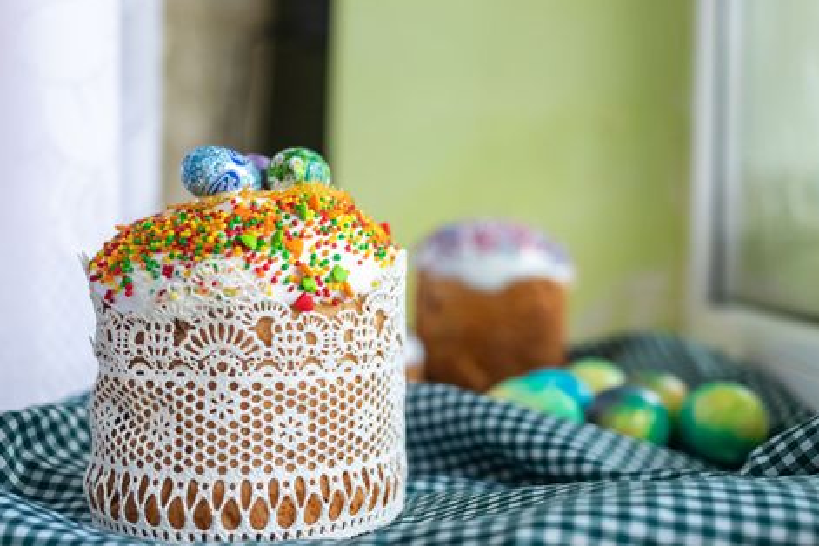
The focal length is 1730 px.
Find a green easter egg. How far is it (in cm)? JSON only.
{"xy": [538, 399], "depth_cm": 98.5}
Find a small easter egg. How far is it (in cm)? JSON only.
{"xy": [724, 421], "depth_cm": 96.5}
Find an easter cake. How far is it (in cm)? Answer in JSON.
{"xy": [491, 301], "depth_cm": 117.7}
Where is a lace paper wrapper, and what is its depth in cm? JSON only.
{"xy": [249, 419], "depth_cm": 72.5}
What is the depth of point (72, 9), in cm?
96.0
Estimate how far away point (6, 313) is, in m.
0.96
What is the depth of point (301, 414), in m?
0.73
